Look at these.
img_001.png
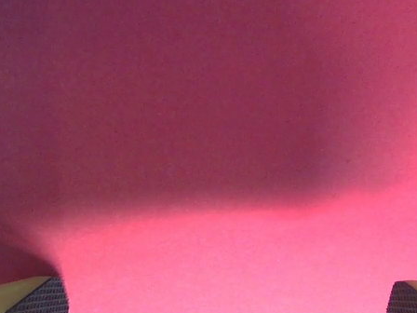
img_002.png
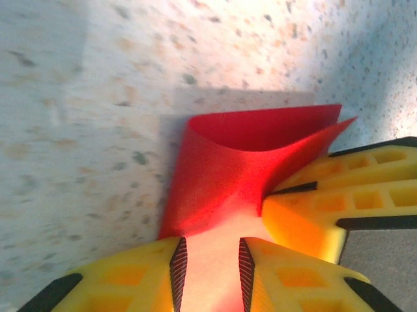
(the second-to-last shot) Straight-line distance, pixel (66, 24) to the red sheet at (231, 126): 4 cm.
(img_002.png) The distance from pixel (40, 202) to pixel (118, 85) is 3 cm.
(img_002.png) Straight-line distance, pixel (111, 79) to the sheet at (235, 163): 5 cm.
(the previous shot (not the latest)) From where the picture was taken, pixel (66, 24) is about 7 cm away.
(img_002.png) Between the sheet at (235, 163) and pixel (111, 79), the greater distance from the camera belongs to the sheet at (235, 163).
